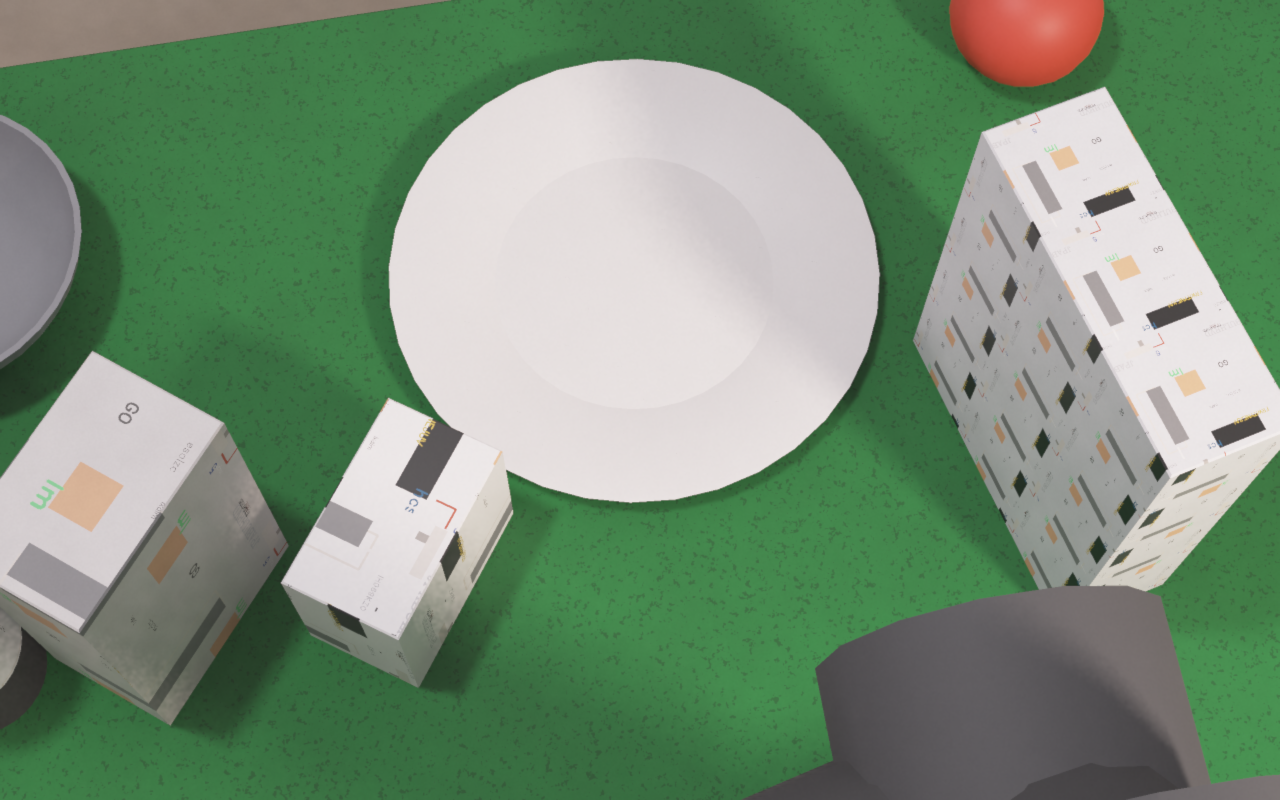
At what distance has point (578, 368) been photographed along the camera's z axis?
93.1 centimetres

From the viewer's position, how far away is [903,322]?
94.6 cm

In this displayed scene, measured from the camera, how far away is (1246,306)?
95.0cm

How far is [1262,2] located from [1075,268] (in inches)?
14.13

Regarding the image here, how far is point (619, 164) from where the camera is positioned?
973 mm

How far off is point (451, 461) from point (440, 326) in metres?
0.119

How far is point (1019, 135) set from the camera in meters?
0.755

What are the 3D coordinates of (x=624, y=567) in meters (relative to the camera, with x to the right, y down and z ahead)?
(-0.007, 0.077, 0.899)

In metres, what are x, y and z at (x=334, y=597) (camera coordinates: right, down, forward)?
(-0.126, 0.081, 0.807)

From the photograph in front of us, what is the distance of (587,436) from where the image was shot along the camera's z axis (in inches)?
35.89

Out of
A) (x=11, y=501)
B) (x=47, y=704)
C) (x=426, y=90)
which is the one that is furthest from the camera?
(x=426, y=90)

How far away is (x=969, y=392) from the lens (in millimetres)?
887

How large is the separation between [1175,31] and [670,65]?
0.262 meters

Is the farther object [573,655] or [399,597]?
[573,655]

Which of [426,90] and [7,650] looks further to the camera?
[426,90]

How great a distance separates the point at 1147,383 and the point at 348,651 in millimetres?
374

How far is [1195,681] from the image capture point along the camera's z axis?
2.887 feet

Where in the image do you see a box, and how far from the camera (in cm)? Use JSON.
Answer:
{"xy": [132, 537], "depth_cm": 74.0}
